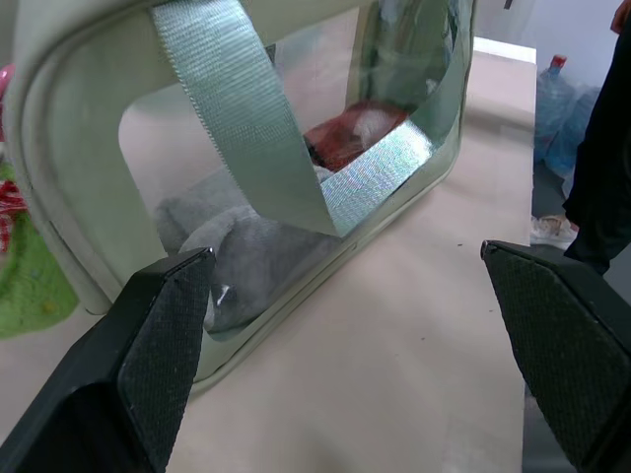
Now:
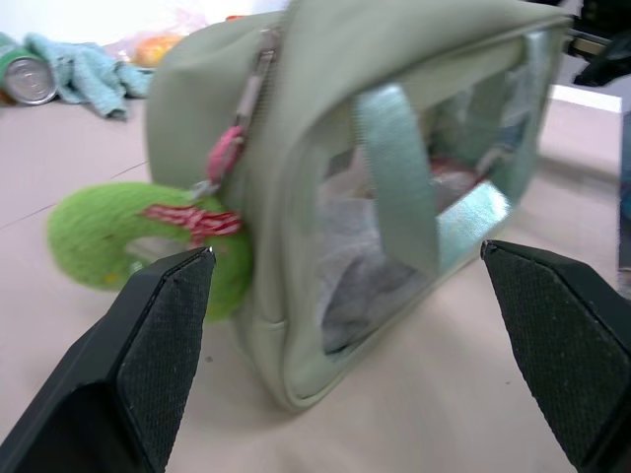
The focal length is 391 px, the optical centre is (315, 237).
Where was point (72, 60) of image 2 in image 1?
out of view
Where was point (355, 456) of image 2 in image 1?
[262, 445]
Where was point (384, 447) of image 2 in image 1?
[294, 430]
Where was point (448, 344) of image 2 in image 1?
[365, 309]
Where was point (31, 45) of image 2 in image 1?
out of view
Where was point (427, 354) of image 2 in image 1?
[343, 322]
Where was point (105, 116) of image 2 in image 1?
out of view
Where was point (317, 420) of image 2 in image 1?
[221, 410]
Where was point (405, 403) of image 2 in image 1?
[319, 378]
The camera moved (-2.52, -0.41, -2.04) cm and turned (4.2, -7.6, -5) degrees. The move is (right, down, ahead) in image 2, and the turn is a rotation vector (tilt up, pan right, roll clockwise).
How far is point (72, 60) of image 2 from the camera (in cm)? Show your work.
In image 1: out of view, so can't triangulate
Depth by eye ≈ 45.5 cm
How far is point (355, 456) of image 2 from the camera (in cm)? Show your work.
In image 1: (262, 445)
Lens distortion: small
With the camera's turn undone = (262, 445) rotated by (-4.2, 7.6, 5) degrees = (293, 477)
Parallax in x = 293 - 355 = -62 px
Pixels from centre = 293 - 315 = -22 px
Depth = (focal length * move right - pixels from centre * move ahead) / parallax = (391 * (-2.52) - (-22) * (-2.04)) / (-62) = (-985.32 - 44.88) / (-62) = -1030.2 / (-62) = 16.6 cm
